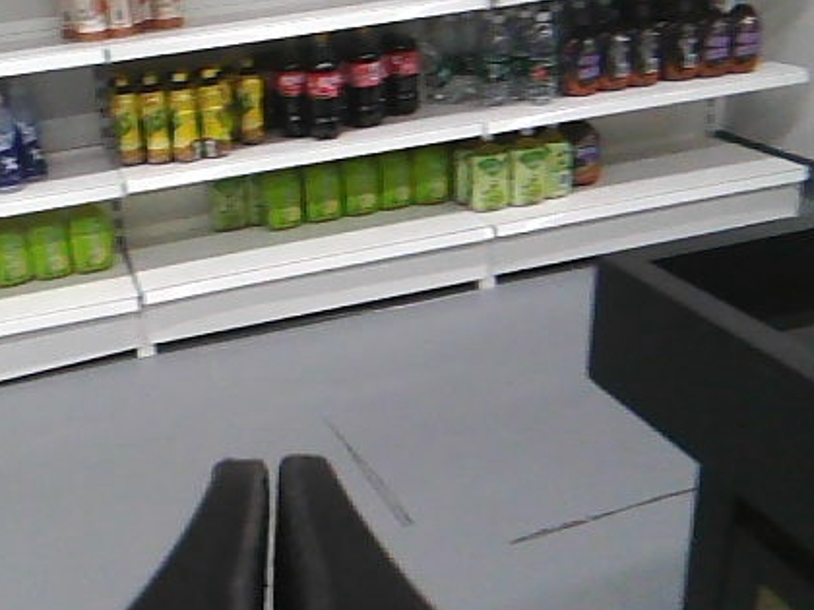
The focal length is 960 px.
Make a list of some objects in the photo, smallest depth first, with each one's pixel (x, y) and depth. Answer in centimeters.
dark soda bottle: [324, 78], 222.9 cm
dark soda bottle: [365, 91], 227.9 cm
dark soda bottle: [402, 57], 228.9 cm
white shelf: [210, 262], 236.8 cm
white shelf: [710, 169], 265.1 cm

